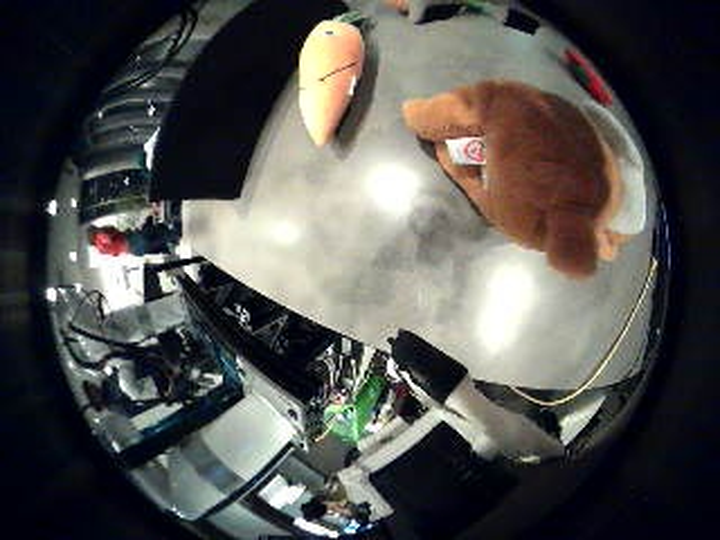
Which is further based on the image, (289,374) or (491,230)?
(289,374)

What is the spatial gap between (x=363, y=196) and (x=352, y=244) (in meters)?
0.04

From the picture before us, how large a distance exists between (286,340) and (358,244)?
702 mm

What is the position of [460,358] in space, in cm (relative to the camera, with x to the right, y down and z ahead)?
(9.6, 8.7, 13.0)

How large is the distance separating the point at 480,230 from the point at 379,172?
0.307 feet

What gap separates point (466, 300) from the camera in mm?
121

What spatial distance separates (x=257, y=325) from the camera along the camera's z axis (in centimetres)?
27.5

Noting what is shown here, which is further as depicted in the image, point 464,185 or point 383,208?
point 383,208

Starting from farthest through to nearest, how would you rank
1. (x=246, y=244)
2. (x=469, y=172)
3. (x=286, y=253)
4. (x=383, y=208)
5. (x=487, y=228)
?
(x=246, y=244) > (x=286, y=253) > (x=383, y=208) > (x=487, y=228) > (x=469, y=172)

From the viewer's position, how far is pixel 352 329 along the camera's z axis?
175mm

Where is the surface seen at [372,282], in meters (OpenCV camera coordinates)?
(0.014, 0.015, 0.154)

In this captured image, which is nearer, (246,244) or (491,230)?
(491,230)

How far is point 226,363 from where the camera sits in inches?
10.81

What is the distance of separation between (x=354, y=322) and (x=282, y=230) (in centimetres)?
13.5

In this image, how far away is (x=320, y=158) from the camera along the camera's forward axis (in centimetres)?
15.1

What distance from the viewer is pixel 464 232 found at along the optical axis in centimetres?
11.3

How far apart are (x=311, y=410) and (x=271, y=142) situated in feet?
1.17

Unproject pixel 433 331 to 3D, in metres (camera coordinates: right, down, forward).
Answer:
(0.068, 0.059, 0.138)

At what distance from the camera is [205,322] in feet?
0.91

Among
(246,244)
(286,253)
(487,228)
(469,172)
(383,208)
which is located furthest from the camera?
(246,244)

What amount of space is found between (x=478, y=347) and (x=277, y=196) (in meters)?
0.27

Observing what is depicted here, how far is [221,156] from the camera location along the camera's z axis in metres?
0.15

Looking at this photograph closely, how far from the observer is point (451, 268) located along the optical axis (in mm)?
123
